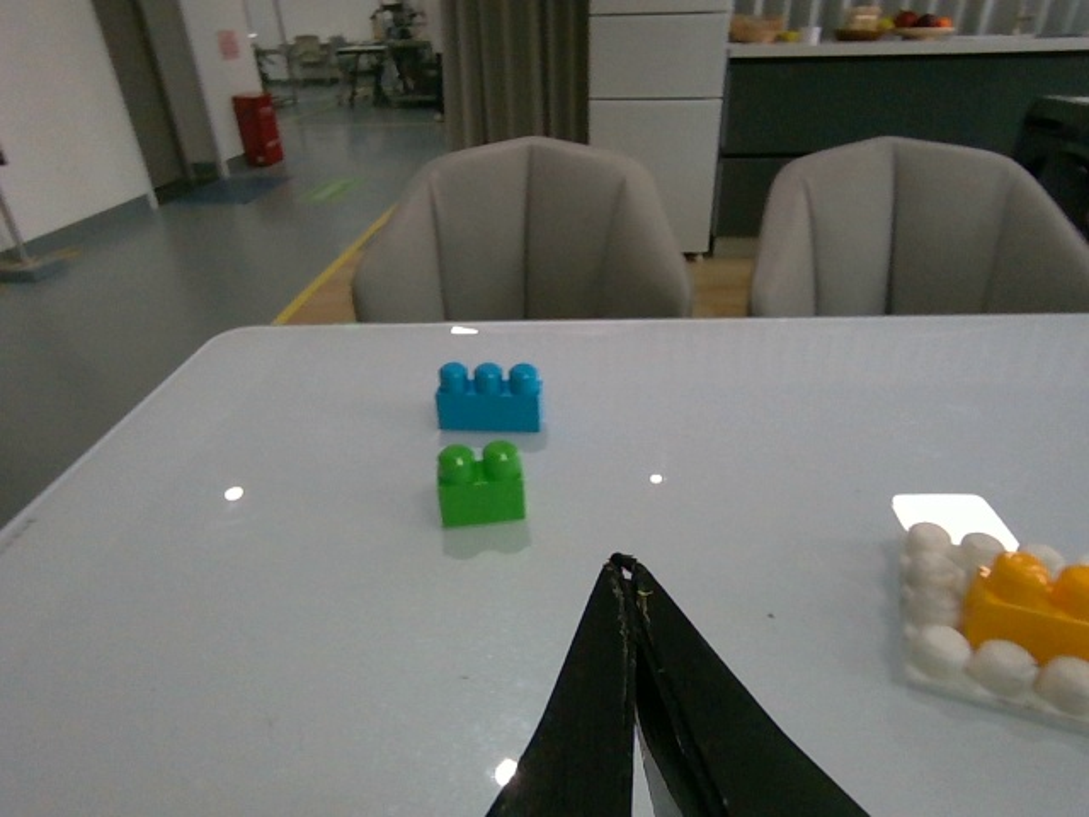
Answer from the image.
Query: The block near (482, 404) — how long is it? In mm, please.
Result: 94
Query: Does the block near (482, 404) stretch wider than 30 mm? Write 1 for yes and 0 for no.
Result: 1
Query: Guess how far the block near (482, 404) is from the lens. In mm, please.
Result: 614
